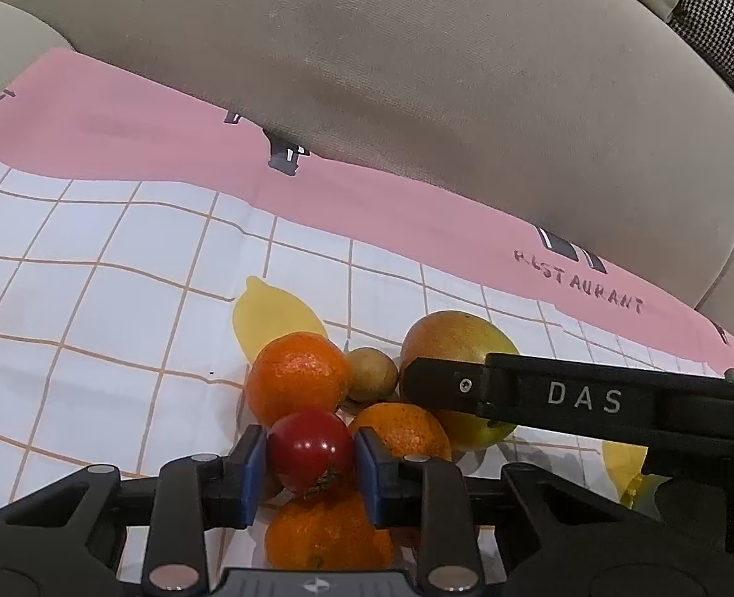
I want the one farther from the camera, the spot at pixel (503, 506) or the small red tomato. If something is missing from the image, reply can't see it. the small red tomato
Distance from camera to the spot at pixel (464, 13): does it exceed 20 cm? yes
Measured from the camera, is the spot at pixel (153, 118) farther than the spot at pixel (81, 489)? yes
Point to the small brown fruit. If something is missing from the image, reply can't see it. (371, 373)
